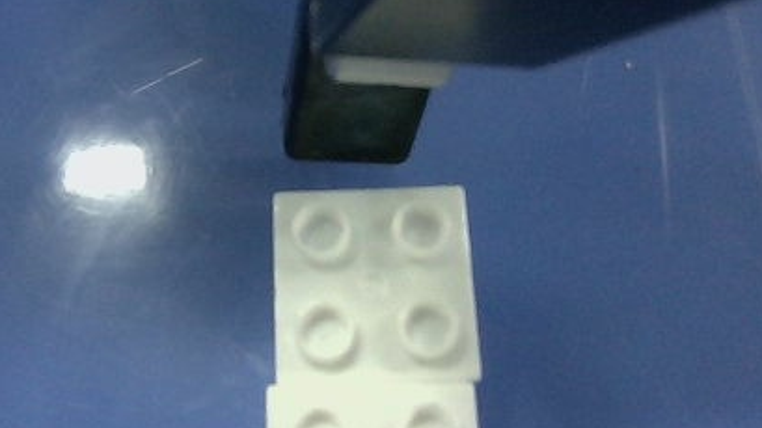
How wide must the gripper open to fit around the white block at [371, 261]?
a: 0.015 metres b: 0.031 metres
b
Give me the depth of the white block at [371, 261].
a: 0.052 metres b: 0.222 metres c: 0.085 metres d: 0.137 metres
d
